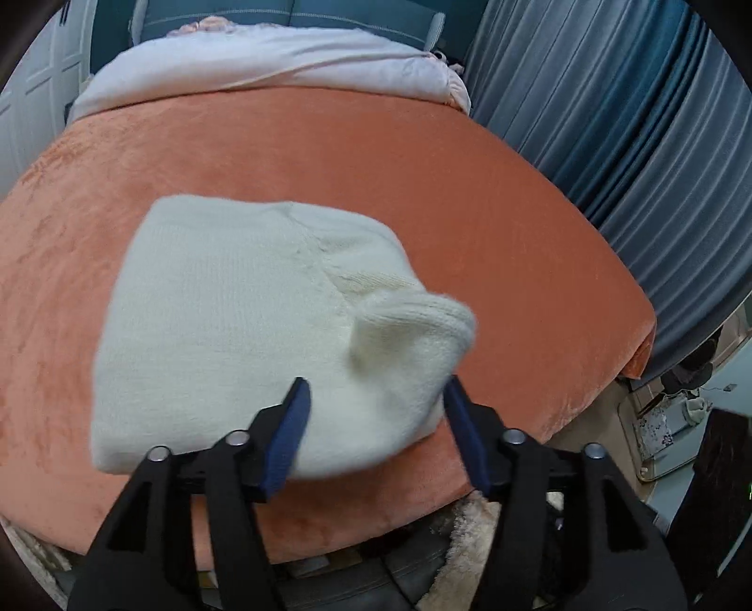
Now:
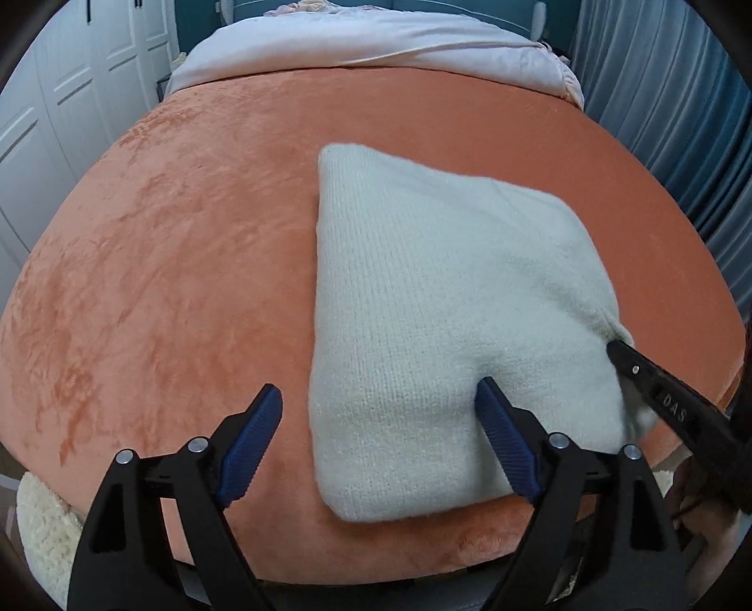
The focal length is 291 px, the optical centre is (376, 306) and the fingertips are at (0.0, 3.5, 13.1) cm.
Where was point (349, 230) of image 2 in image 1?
[135, 273]
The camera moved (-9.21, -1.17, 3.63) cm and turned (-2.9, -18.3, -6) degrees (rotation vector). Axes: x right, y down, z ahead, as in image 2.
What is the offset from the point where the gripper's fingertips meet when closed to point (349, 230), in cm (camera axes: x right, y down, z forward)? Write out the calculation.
Match in image 1: (135, 273)
Lens distortion: too large to triangulate
Depth ≈ 17.6 cm
Right of the camera = (x - centre x) * depth / focal length = (349 - 376) * 17.6 / 291 = -1.6 cm
Down from the camera = (y - centre y) * depth / focal length = (230 - 306) * 17.6 / 291 = -4.6 cm
Offset = (right, down, depth) - fingertips = (-1.6, -4.6, 17.6) - (0.0, 3.5, 13.1) = (-1.6, -8.1, 4.5) cm
Between the fingers? no
